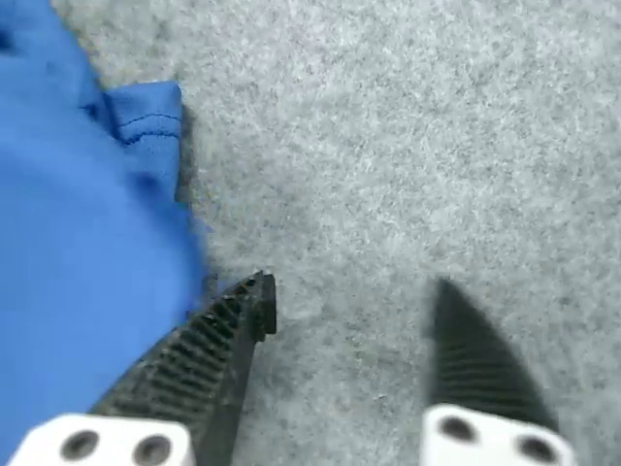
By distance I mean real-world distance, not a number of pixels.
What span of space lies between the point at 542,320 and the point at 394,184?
0.065 meters

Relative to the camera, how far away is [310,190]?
0.154m

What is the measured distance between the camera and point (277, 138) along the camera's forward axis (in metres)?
0.156

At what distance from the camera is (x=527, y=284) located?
0.474ft

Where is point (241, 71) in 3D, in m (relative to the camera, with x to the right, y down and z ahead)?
(-0.023, -0.056, 0.158)

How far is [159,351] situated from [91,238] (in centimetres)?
5.4

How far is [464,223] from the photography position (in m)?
0.148

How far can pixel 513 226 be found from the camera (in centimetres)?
14.6

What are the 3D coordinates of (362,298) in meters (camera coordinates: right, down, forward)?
(0.020, 0.024, 0.150)

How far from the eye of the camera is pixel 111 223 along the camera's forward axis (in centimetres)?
13.0

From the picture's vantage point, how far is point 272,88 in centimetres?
15.7

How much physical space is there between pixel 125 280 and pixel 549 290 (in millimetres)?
134

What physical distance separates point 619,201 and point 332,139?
0.096 m

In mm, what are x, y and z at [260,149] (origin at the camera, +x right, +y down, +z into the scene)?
(-15, -28, 156)

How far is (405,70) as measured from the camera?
15.3 centimetres

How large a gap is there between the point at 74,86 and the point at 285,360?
0.361ft

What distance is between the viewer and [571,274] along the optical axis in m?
0.144

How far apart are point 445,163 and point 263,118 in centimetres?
6.5
